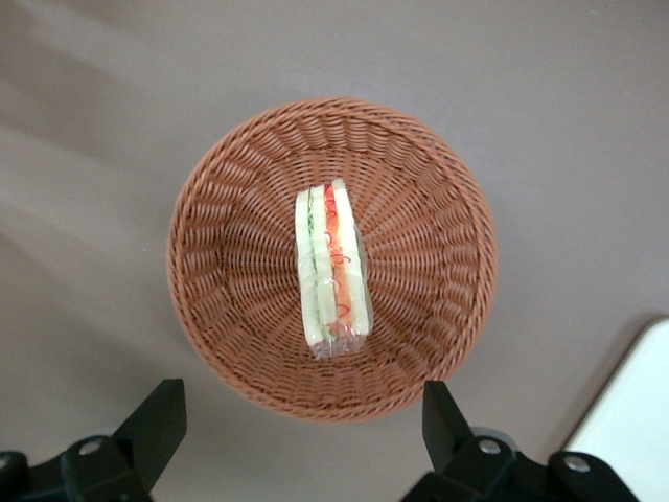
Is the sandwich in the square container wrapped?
The container holding the sandwich is actually round, and the sandwich does appear to be in clear wrapping.

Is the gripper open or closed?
The gripper is open, with its two black fingers spread wide apart.

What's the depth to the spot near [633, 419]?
42.5 centimetres

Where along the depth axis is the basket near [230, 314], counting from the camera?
40.8 centimetres

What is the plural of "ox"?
Oxen

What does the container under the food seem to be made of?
Woven wicker or a wicker-like material

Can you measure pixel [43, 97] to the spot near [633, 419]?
68.6 centimetres

